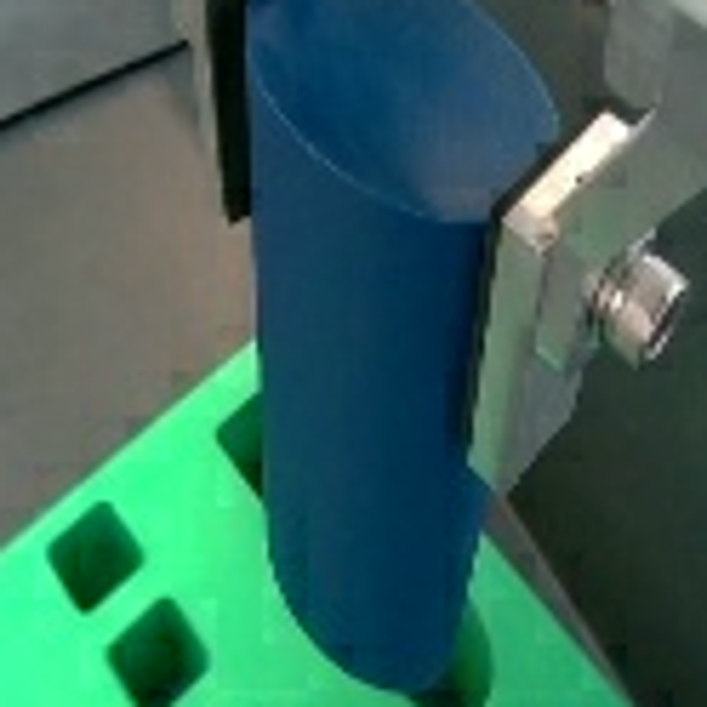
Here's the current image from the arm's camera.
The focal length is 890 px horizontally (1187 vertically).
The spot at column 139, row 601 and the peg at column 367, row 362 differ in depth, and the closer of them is the peg at column 367, row 362.
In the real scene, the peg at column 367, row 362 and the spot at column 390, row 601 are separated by 2 inches, point to point.
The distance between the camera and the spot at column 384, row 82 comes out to 5 inches.
